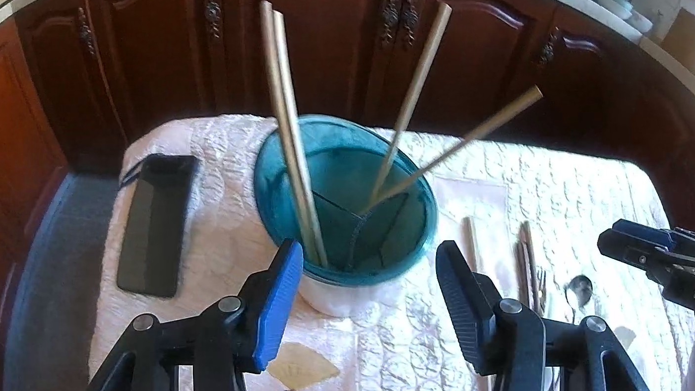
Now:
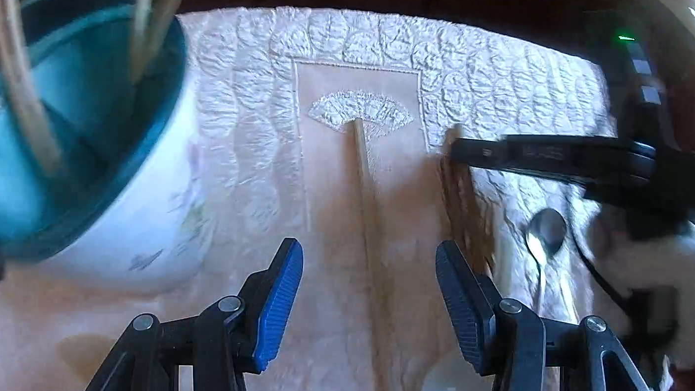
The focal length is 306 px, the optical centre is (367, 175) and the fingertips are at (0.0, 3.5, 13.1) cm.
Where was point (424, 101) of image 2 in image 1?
[508, 204]
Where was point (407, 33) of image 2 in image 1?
[500, 158]
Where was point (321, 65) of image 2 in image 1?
[449, 180]
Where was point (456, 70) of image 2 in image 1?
[529, 183]
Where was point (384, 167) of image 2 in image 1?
[485, 249]
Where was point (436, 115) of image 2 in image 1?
[515, 214]
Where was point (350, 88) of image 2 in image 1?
[466, 196]
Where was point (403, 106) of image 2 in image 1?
[496, 208]
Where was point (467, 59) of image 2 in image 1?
[536, 175]
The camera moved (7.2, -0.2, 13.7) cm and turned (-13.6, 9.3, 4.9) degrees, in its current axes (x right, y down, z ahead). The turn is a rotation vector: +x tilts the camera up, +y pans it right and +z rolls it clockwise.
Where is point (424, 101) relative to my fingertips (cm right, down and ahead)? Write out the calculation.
In image 1: (508, 204)
Lens distortion: too large to triangulate
Estimated depth ≈ 24.4 cm
Right of the camera ≈ 4.7 cm
Down from the camera ≈ -6.1 cm
Offset = (right, down, depth) - fingertips = (4.7, -6.1, 24.4) - (0.0, 3.5, 13.1) = (4.7, -9.6, 11.3) cm
Would the fingertips close on that exact spot? no
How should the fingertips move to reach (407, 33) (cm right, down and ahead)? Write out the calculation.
In image 1: (500, 158)
Lens distortion: too large to triangulate
Estimated depth ≈ 23.9 cm
Right of the camera ≈ 3.3 cm
Down from the camera ≈ -12.0 cm
Offset = (right, down, depth) - fingertips = (3.3, -12.0, 23.9) - (0.0, 3.5, 13.1) = (3.3, -15.5, 10.8) cm
Would the fingertips close on that exact spot? no
